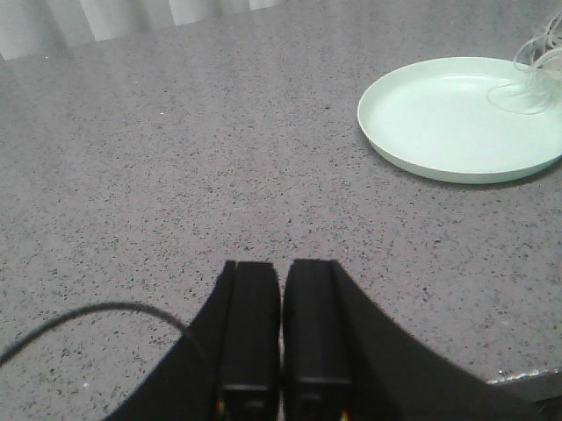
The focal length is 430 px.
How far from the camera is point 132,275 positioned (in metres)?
0.332

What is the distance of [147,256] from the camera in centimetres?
34.5

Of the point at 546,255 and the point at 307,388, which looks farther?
the point at 546,255

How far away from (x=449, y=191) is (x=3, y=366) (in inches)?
13.66

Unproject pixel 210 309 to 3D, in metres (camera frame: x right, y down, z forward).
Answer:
(-0.015, 0.025, 0.091)

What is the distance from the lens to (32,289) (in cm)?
33.8

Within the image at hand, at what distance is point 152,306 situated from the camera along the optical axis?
1.008 feet

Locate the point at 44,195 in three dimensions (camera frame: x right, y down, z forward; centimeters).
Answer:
(-23.5, 0.4, 43.1)

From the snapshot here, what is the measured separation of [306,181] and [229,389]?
31.6 centimetres

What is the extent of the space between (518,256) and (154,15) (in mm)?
706

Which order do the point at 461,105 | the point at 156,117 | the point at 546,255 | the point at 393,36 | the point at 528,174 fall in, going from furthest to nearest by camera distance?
the point at 393,36 → the point at 156,117 → the point at 461,105 → the point at 528,174 → the point at 546,255

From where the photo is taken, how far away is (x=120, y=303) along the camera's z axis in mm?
314

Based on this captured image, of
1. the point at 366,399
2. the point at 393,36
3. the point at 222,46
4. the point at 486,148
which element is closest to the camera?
the point at 366,399

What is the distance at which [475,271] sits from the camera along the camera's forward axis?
28.9 cm

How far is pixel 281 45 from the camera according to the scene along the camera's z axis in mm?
618

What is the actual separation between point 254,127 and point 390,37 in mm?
250

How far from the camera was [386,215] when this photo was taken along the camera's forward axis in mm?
339

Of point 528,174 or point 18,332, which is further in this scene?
point 528,174

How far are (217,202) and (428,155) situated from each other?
188 millimetres

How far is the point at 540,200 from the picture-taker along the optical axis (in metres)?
0.325

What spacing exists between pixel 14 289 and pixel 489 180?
0.381m

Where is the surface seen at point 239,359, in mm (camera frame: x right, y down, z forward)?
(-8, 30, 78)

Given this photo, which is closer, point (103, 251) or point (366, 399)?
point (366, 399)
